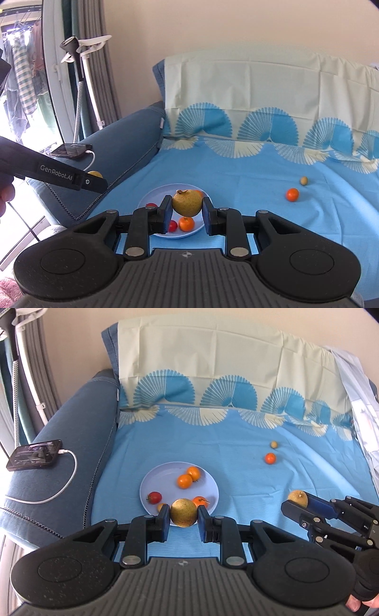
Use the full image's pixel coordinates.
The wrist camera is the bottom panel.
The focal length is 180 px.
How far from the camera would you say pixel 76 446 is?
0.354m

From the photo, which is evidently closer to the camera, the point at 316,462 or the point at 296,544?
the point at 296,544

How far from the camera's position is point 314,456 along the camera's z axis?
0.541 meters

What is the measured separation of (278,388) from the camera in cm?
67.1

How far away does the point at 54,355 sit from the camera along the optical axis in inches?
23.63

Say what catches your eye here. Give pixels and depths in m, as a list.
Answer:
- small red fruit (154, 497): 0.397 m
- round yellow-brown fruit (184, 515): 0.131 m
- phone (34, 455): 0.272 m
- pale blue plate (151, 483): 0.441 m
- backrest (213, 367): 0.614 m
- small yellow fruit (274, 444): 0.570 m

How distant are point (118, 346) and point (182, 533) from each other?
688mm

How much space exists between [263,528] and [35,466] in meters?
0.388

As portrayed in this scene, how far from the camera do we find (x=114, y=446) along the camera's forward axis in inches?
21.23

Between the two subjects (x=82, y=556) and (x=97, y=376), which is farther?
(x=97, y=376)

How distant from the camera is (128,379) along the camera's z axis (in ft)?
1.949

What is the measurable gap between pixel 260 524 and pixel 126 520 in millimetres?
339

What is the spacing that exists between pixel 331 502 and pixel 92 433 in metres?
0.516

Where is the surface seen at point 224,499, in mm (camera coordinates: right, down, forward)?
(100, 82, 432)

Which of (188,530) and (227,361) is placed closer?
(188,530)

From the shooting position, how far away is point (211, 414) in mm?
683

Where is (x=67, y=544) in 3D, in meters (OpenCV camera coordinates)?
(-0.053, 0.035, 0.061)

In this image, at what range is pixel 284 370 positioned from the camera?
2.028 ft
